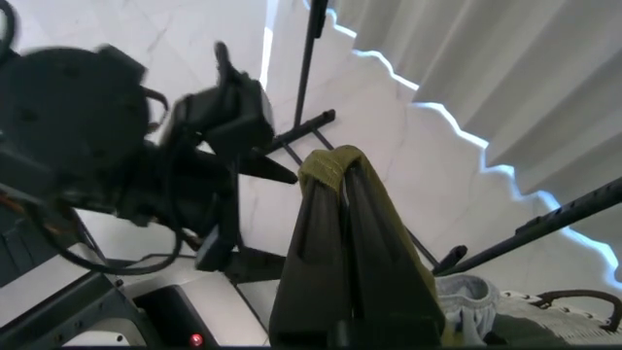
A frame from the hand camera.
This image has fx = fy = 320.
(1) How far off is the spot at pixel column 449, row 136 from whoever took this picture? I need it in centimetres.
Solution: I'd estimate 138.8cm.
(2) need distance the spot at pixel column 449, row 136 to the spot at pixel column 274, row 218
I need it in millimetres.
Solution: Around 861mm, point to point.
